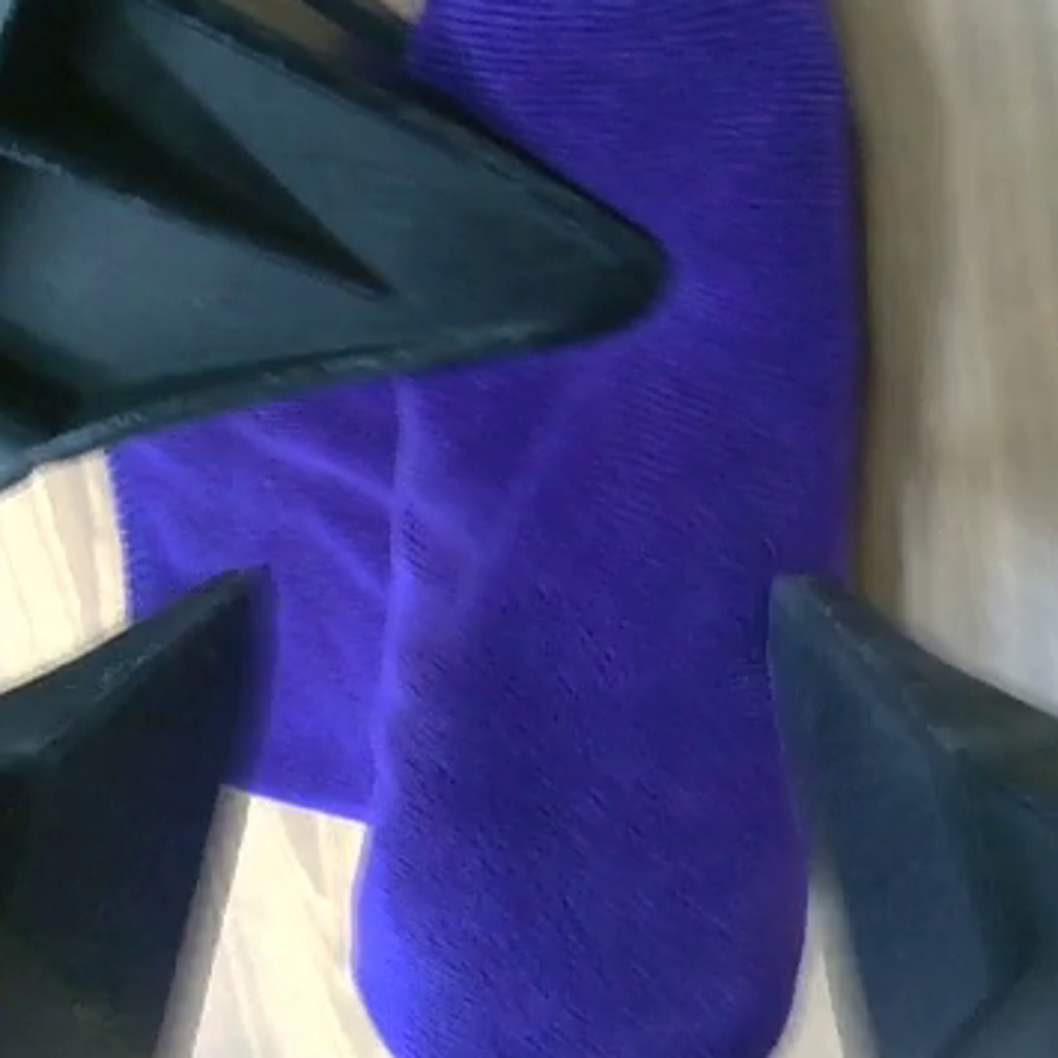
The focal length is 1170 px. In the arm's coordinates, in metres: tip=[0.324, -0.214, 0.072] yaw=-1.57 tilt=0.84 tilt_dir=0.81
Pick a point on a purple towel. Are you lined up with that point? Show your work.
Purple towel: pixel (529, 555)
Where the gripper would land if lowered vertically: (531, 587)
Gap right in the image: about -0.002 m
Gap up in the image: about 0.003 m
Image right, in the arm's axes = (cos(yaw), sin(yaw)) = (cos(-1.57), sin(-1.57)) = (0.001, -1.000)
Image up, in the arm's axes = (-sin(yaw), cos(yaw)) = (1.000, 0.001)
Move = gap right * image right + gap up * image up = -0.002 * (0.001, -1.000) + 0.003 * (1.000, 0.001) = (0.003, 0.002) m
New position = tip + move = (0.324, -0.214) + (0.003, 0.002) = (0.327, -0.212) m
Length of the move = sqrt(0.003^2 + 0.002^2) = 0.004 m
Lined up (within 0.02 m)? 0.004 < 0.02, so yes
